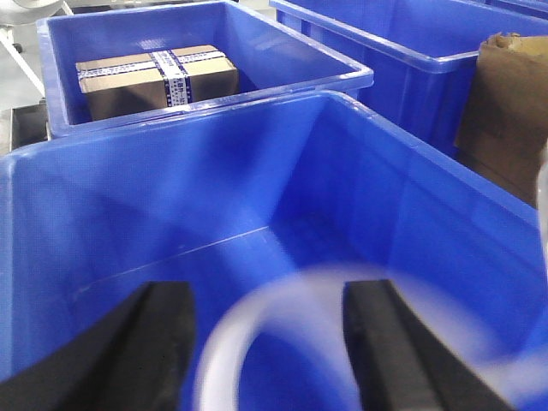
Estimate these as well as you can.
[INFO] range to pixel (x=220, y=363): 14.0 in.
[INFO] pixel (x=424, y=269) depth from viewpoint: 14.9 in.
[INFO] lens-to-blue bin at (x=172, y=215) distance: 17.3 in.
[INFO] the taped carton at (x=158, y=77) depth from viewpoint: 26.0 in.
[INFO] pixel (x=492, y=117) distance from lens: 21.5 in.
